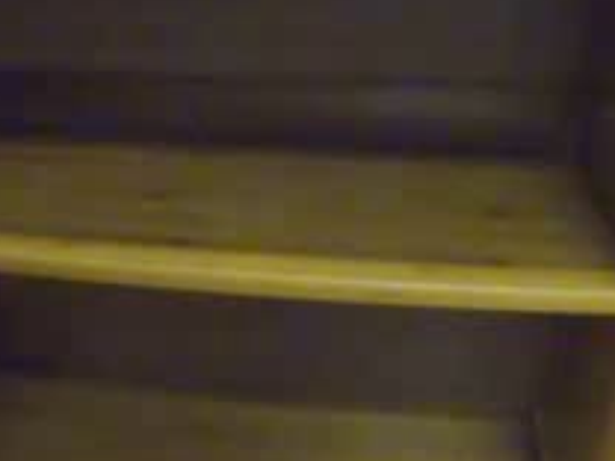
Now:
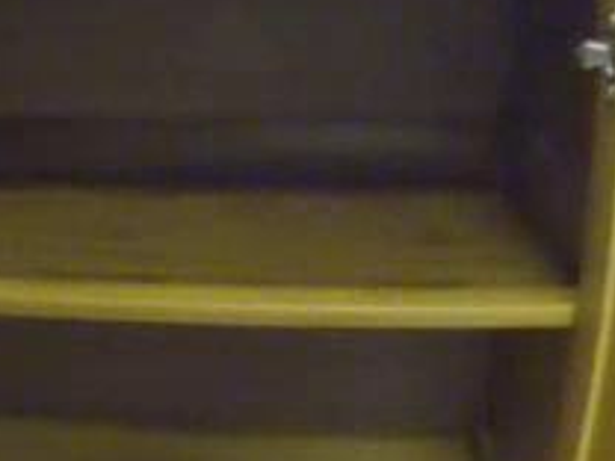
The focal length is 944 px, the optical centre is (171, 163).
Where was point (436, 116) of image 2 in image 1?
[505, 85]
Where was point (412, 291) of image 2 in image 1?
[462, 266]
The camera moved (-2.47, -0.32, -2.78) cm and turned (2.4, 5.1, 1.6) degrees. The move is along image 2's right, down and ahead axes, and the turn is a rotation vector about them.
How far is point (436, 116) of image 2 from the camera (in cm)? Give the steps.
Same point in image 1: (505, 85)
Lens distortion: too large to triangulate
Depth ≈ 89.7 cm
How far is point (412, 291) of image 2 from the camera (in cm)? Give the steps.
Same point in image 1: (462, 266)
Lens distortion: too large to triangulate
Depth ≈ 55.3 cm
